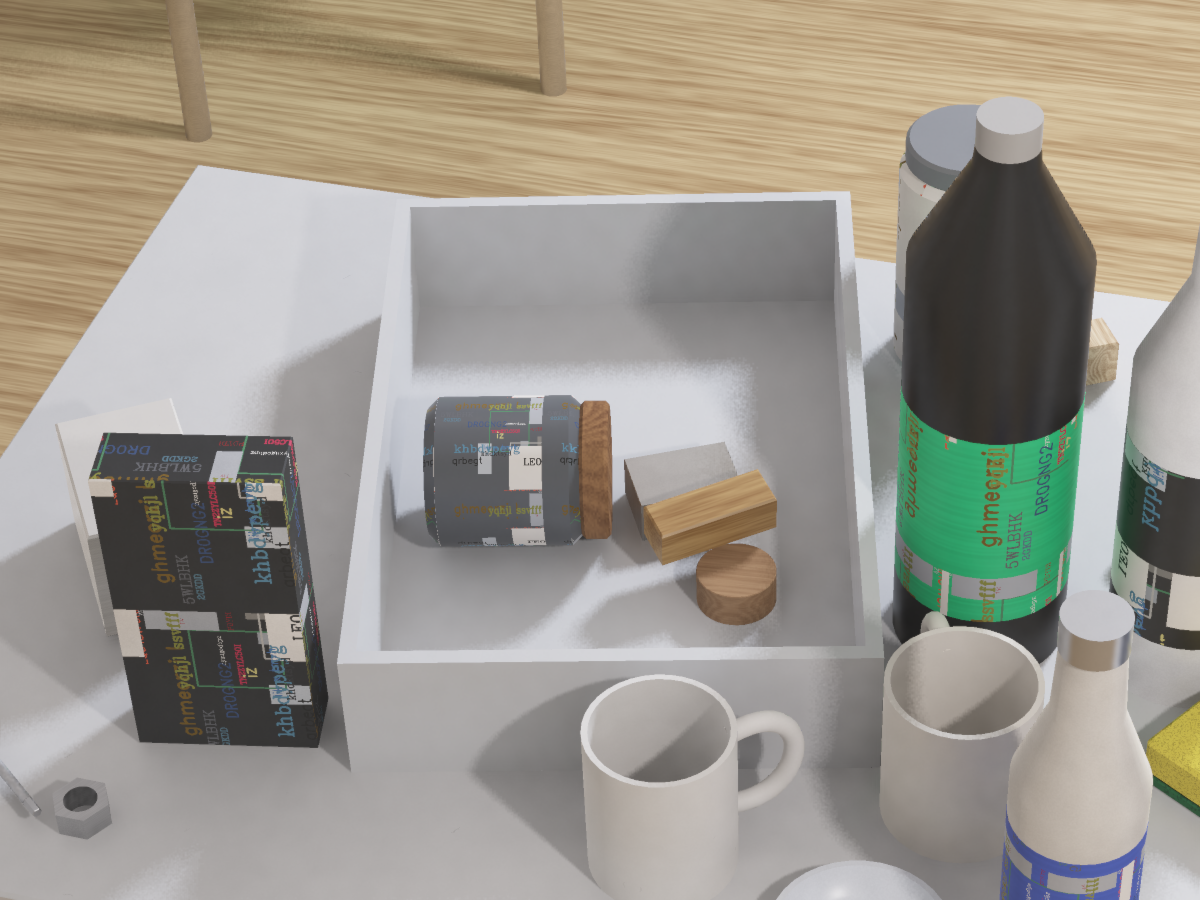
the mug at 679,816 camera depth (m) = 1.3
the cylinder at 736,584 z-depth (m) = 1.5
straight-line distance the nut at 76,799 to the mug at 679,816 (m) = 0.3
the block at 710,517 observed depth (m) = 1.5
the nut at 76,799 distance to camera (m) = 1.4
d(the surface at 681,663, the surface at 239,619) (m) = 0.2
